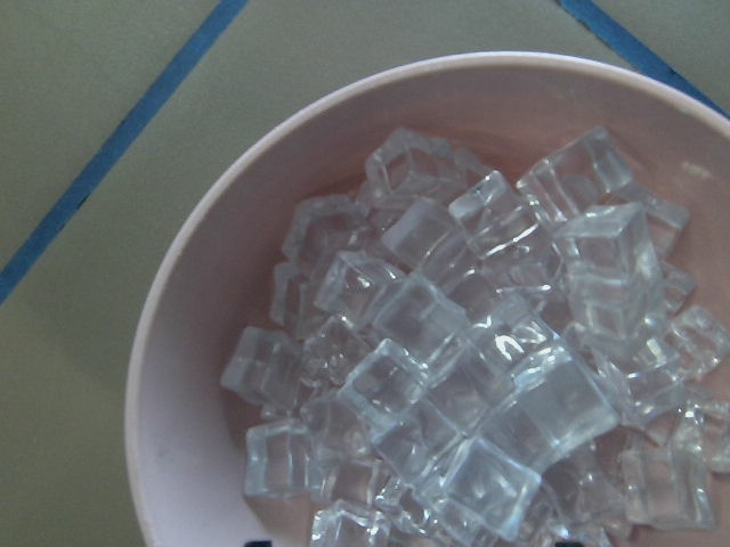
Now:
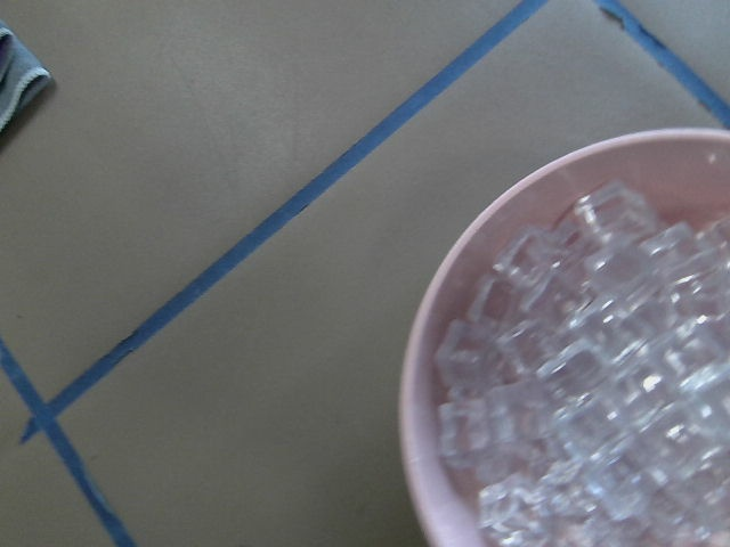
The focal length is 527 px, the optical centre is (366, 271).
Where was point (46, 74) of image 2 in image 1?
out of view
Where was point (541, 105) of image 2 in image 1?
[346, 24]
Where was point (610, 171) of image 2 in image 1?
[377, 121]
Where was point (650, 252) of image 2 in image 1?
[460, 214]
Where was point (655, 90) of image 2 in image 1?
out of view
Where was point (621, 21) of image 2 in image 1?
out of view
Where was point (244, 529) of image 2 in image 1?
out of view
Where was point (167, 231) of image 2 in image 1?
out of view
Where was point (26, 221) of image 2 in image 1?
out of view
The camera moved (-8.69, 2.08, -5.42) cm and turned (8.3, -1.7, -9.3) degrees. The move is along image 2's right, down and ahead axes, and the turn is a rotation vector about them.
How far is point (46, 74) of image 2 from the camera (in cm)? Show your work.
Match in image 1: out of view, so can't triangulate
Depth by eye ≈ 33.3 cm
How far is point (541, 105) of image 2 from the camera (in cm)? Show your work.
Match in image 1: (346, 24)
Lens distortion: small
With the camera's turn undone = (346, 24) rotated by (-8.3, 1.7, 9.3) degrees = (394, 113)
Parallax in x = 394 − 541 = -147 px
Pixels from centre = 394 − 366 = 28 px
Depth = (focal length × move right − pixels from centre × move ahead) / parallax = (527 × (-8.69) − 28 × (-5.42)) / (-147) = (-4579.63 − (-151.76)) / (-147) = -4427.87 / (-147) = 30.1 cm
